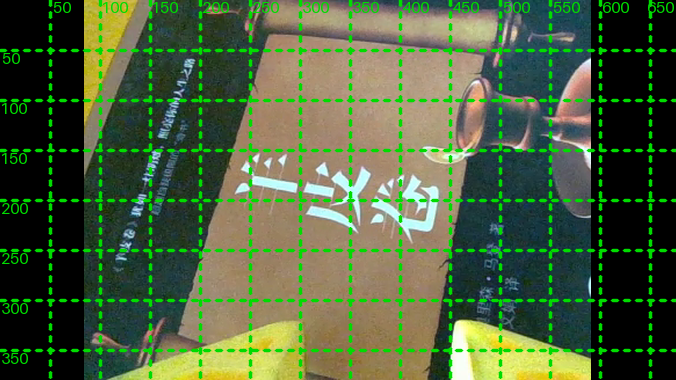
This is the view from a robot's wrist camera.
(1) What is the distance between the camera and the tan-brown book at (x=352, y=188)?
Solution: 11 centimeters
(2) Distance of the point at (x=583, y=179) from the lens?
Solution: 9 centimeters
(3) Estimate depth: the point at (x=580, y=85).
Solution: 10 centimeters
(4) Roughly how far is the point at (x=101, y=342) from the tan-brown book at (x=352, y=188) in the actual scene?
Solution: 7 centimeters
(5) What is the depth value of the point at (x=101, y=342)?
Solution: 11 centimeters
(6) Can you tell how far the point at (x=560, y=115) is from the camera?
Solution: 10 centimeters
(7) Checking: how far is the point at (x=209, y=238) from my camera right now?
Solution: 11 centimeters
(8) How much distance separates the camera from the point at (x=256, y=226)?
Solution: 11 centimeters
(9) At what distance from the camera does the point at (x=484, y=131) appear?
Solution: 10 centimeters
